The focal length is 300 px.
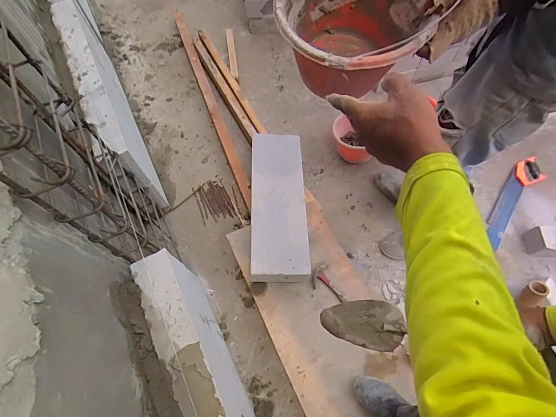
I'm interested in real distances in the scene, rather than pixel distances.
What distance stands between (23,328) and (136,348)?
0.34 meters

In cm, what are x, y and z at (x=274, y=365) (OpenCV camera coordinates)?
(-1.4, 56.6, 107.2)

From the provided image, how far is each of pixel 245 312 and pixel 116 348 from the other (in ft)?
1.84

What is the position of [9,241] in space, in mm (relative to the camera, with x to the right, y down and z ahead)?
(-415, 50, 459)

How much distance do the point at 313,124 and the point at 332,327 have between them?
4.018 feet

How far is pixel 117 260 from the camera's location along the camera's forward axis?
82.3 centimetres

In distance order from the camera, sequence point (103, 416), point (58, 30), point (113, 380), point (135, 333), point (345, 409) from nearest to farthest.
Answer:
point (103, 416) < point (113, 380) < point (135, 333) < point (345, 409) < point (58, 30)

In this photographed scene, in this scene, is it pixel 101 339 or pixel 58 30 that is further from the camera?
pixel 58 30

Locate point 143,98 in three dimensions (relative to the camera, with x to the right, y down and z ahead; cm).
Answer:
(-76.8, -62.9, 170.1)

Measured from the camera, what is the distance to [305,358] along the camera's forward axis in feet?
3.25

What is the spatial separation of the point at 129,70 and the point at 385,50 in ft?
6.09

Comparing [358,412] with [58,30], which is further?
[58,30]

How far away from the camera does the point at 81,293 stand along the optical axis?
23.04 inches

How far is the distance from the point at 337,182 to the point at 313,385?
2.733 ft

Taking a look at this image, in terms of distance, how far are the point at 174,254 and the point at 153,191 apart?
0.26m

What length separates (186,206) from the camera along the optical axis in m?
1.35

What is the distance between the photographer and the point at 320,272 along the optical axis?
1.10 metres

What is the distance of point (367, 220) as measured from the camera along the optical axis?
1282 mm

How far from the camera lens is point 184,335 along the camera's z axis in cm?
72.2

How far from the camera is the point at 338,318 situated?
0.48 metres

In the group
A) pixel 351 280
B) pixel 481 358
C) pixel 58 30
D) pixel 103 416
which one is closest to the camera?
pixel 481 358

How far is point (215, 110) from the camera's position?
1509mm
